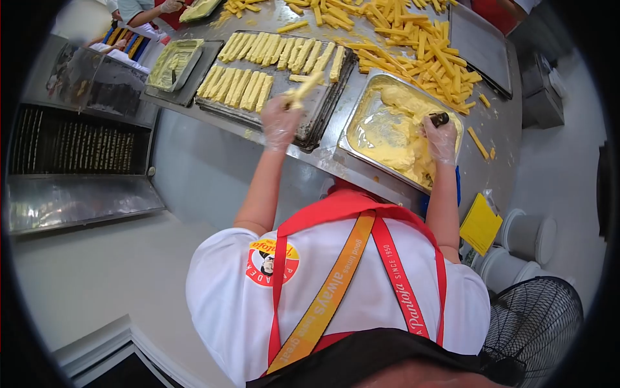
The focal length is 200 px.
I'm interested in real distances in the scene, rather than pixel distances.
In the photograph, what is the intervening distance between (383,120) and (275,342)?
560mm

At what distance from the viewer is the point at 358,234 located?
0.253m

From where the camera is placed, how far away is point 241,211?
42.5 centimetres

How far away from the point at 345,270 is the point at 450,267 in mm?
156

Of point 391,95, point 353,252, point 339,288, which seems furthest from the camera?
point 391,95

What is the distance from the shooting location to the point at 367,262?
0.221 metres

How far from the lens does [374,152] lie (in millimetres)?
518

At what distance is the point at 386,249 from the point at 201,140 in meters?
1.638

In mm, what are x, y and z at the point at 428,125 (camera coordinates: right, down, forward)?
(265, -147, 365)

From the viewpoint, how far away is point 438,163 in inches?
14.13

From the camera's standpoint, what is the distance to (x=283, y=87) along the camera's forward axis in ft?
1.721

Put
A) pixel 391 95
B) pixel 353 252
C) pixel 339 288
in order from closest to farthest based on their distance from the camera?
pixel 339 288
pixel 353 252
pixel 391 95

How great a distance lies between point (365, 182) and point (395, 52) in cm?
45.4

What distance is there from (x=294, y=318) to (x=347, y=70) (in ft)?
2.032

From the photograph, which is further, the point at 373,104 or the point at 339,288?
the point at 373,104

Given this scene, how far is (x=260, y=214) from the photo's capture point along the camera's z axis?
42.1 centimetres

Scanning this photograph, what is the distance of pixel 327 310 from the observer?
16.3 cm

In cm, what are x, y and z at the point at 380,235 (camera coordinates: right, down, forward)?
(9.7, 6.1, 25.4)

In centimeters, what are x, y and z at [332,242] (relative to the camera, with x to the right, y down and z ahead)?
(2.8, 6.4, 23.7)

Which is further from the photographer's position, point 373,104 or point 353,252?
point 373,104

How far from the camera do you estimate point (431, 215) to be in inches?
14.71

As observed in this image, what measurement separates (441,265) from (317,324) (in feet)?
0.618
